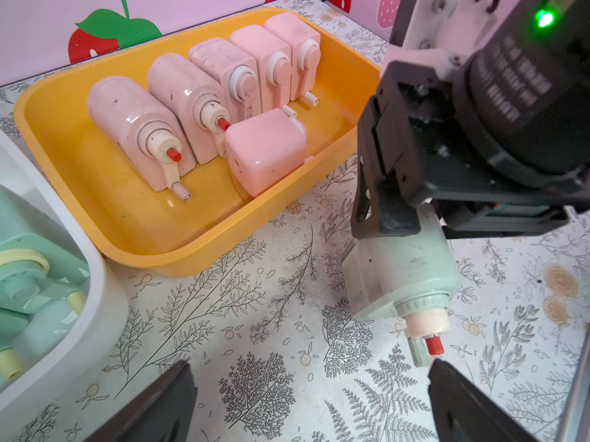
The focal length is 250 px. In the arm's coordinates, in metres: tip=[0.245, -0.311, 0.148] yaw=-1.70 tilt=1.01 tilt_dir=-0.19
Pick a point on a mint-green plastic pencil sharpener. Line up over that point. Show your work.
Mint-green plastic pencil sharpener: at (402, 275)
Spot straight below the gripper: (299, 378)
Gap right in the image ≈ 0.047 m
Gap up in the image ≈ 0.040 m
Image right, in the arm's axes = (cos(yaw), sin(yaw)) = (cos(-1.70), sin(-1.70)) = (-0.129, -0.992)
Image up, in the arm's axes = (-sin(yaw), cos(yaw)) = (0.992, -0.129)
Move = gap right × image right + gap up × image up = 0.047 × (-0.129, -0.992) + 0.040 × (0.992, -0.129) = (0.034, -0.052) m
Goal = tip + move = (0.245, -0.311) + (0.034, -0.052) = (0.279, -0.363) m
Distance to move = √(0.034² + (-0.052)²) = 0.062 m
Lined up before the move (within 0.02 m)? 0.062 ≥ 0.02, so no
